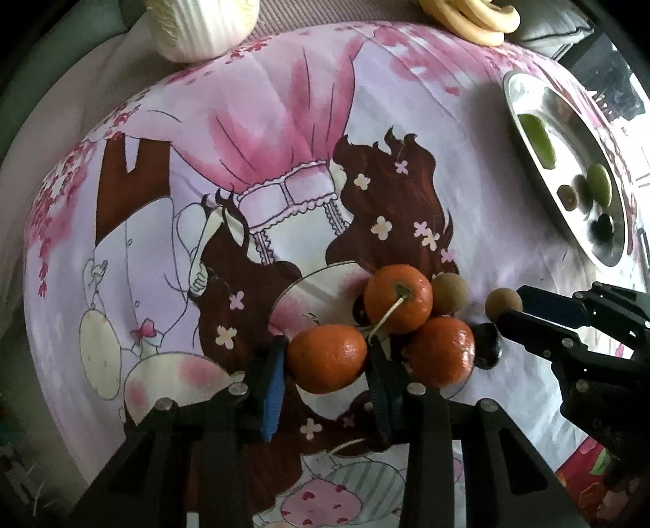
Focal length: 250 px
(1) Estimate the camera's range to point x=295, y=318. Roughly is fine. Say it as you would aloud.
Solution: fourteen centimetres
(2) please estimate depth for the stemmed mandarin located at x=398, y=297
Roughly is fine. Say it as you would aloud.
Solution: twelve centimetres
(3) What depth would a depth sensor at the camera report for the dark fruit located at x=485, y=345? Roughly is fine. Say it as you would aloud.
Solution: thirteen centimetres
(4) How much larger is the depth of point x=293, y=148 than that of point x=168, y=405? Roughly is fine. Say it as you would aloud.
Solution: eight centimetres
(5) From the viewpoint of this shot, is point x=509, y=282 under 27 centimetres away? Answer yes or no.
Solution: yes
